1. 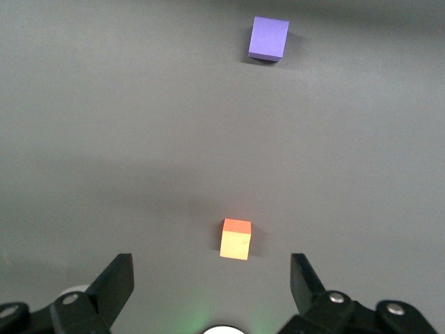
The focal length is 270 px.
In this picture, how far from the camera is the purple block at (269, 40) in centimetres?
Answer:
47.8 centimetres.
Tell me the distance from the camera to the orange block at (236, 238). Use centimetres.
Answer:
57.4 centimetres.
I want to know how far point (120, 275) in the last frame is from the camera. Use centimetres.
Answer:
13.7 centimetres.
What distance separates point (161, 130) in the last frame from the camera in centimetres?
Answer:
59.0 centimetres.
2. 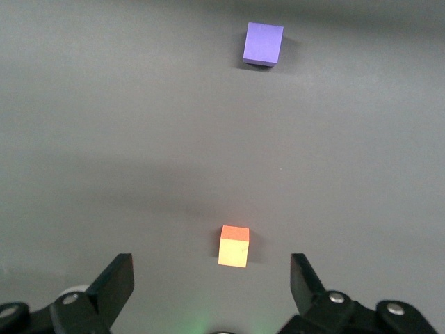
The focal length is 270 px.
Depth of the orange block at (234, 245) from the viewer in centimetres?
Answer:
56.7 centimetres.
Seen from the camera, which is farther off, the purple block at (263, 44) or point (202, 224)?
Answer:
Point (202, 224).
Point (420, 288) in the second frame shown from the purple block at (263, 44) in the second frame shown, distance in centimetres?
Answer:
64.7 centimetres.
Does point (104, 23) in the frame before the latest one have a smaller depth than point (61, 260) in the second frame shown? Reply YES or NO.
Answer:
YES.
